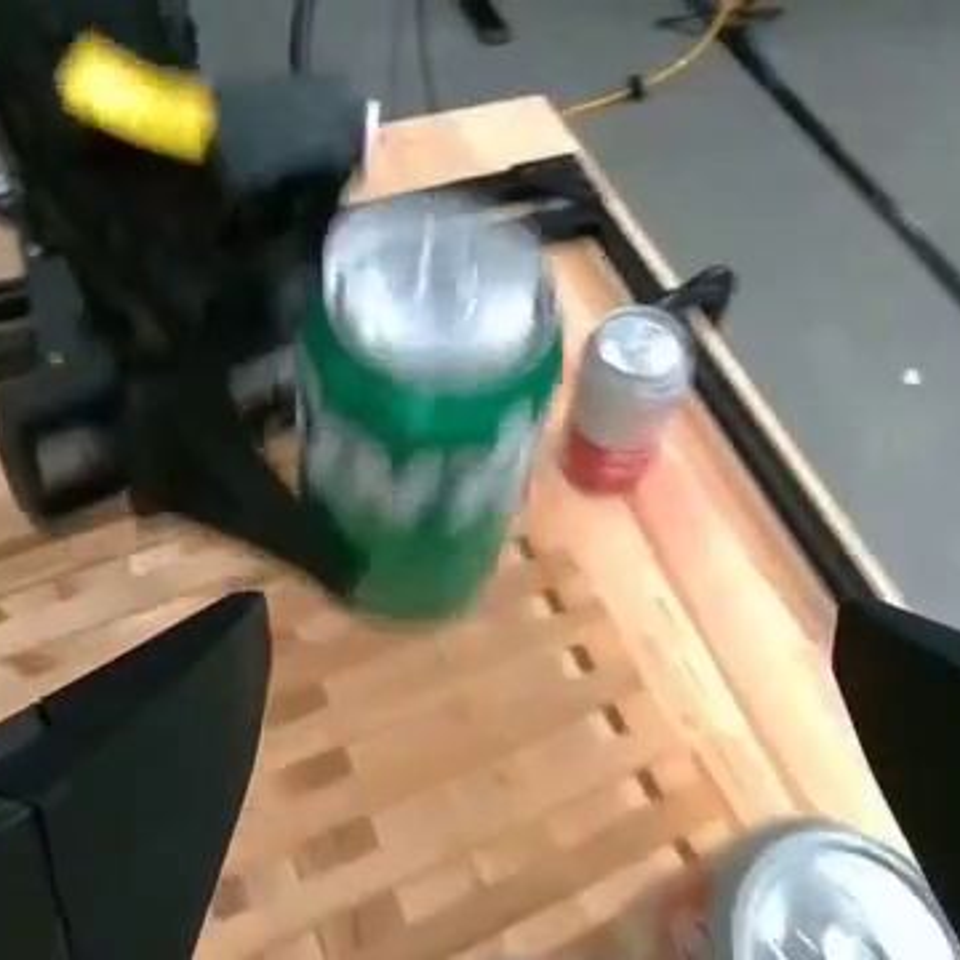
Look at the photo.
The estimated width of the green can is 5.9 cm.
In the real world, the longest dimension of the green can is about 11.7 cm.
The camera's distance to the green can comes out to 18.5 cm.
